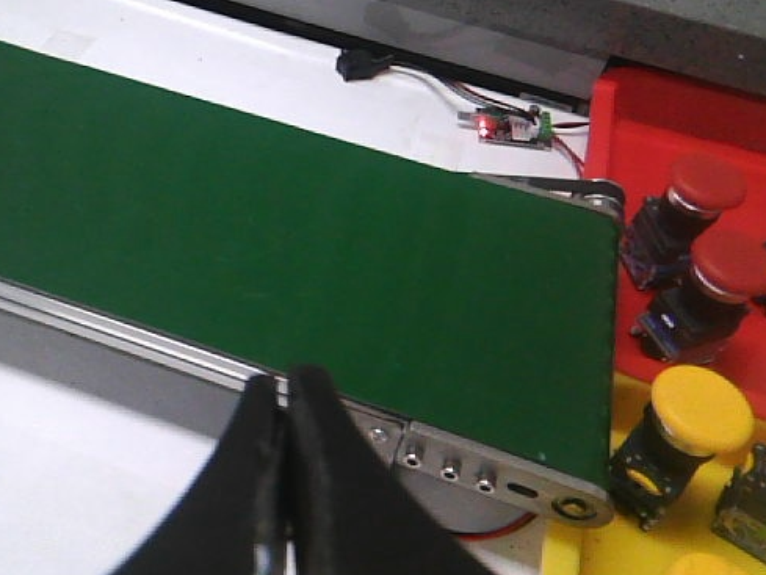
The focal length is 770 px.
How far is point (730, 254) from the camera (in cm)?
36.0
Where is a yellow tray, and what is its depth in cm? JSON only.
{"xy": [599, 571], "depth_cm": 33.4}
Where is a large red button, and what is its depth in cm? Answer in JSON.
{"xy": [707, 182], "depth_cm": 39.3}
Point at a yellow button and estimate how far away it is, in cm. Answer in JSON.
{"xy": [702, 411], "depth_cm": 30.4}
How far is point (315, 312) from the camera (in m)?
0.332
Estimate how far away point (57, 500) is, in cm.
33.9
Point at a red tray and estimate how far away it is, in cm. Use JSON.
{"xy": [650, 116], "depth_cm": 53.1}
